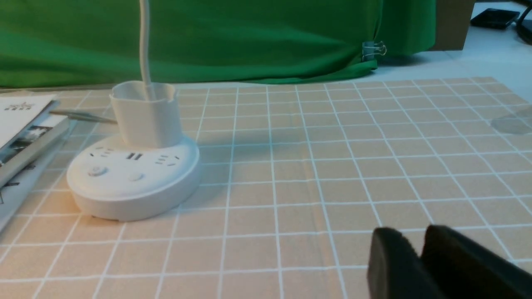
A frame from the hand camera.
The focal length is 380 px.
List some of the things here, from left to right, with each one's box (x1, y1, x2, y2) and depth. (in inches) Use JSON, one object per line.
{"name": "green cloth", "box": [0, 0, 392, 88], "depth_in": 23.0}
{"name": "magazine", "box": [0, 140, 64, 232], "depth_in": 15.5}
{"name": "magazine", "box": [0, 95, 59, 152], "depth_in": 18.0}
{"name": "white round power strip", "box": [67, 135, 201, 221], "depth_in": 14.3}
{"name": "black binder clip", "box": [362, 41, 387, 62], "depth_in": 24.6}
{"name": "green cloth", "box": [375, 0, 436, 56], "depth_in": 26.2}
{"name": "brown cardboard box", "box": [431, 0, 475, 51], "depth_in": 29.0}
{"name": "black electronic device", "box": [470, 8, 520, 29], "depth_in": 36.6}

